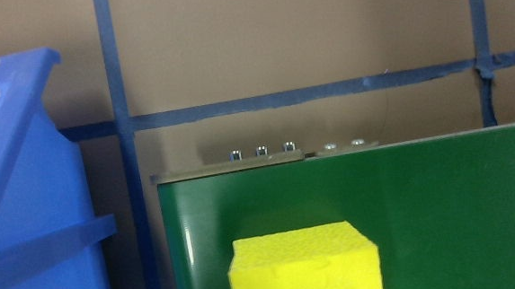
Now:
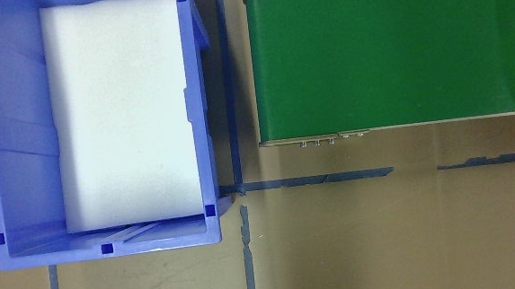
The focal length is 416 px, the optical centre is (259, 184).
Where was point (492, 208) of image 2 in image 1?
out of view
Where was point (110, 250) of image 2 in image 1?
out of view
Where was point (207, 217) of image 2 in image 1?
out of view
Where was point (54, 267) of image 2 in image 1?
out of view
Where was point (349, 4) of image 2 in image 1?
[360, 189]
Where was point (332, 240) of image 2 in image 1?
out of view
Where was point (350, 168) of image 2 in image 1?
out of view
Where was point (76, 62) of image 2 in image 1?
out of view
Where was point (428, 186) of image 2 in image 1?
out of view
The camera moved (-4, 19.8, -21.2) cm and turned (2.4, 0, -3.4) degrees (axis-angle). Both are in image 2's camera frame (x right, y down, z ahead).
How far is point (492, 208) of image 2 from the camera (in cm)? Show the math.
Same point in image 1: out of view, so can't triangulate
Estimated depth ≈ 48.9 cm
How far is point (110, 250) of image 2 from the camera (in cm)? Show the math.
Same point in image 1: out of view, so can't triangulate
Estimated depth ≈ 37.7 cm
